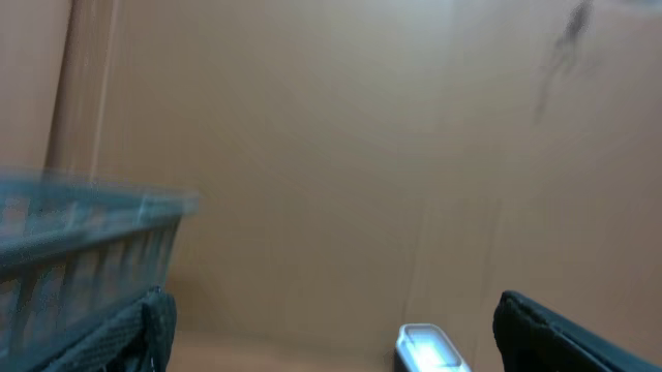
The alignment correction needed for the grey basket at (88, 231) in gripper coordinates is 17.5 centimeters to the left and 6.3 centimeters down.
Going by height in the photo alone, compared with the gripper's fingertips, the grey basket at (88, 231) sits higher.
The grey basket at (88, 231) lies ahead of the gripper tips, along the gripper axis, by 13.0 centimeters.
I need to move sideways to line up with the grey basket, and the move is 17.5 centimeters to the left.
